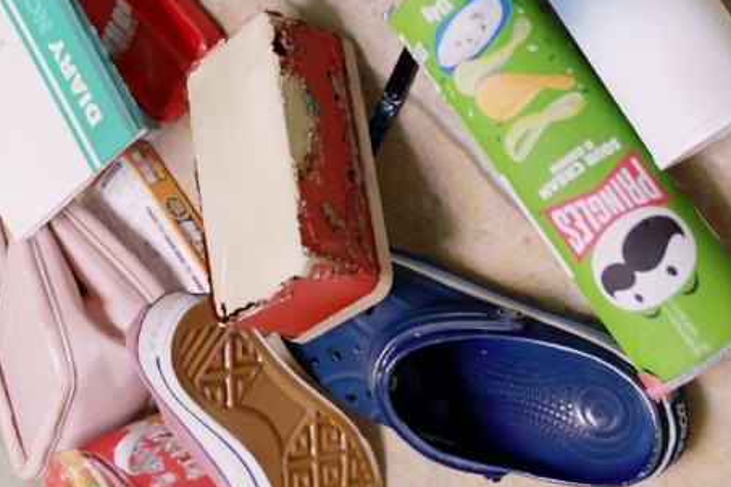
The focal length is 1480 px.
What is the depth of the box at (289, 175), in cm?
81.4
